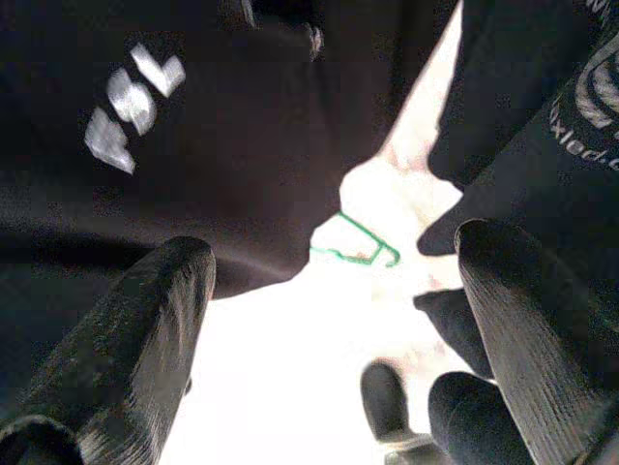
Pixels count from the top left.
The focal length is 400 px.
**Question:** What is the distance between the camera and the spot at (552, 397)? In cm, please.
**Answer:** It's roughly 6.2 centimetres from the lens.

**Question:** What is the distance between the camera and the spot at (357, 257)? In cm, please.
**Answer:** It's roughly 68.4 centimetres from the lens.

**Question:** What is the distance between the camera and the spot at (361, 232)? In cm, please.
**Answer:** It's roughly 69.4 centimetres from the lens.

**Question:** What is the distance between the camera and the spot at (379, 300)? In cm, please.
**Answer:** It's roughly 66.1 centimetres from the lens.

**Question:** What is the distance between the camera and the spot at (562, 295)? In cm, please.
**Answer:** It's roughly 6.5 centimetres from the lens.

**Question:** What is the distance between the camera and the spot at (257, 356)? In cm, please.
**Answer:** It's roughly 67.3 centimetres from the lens.

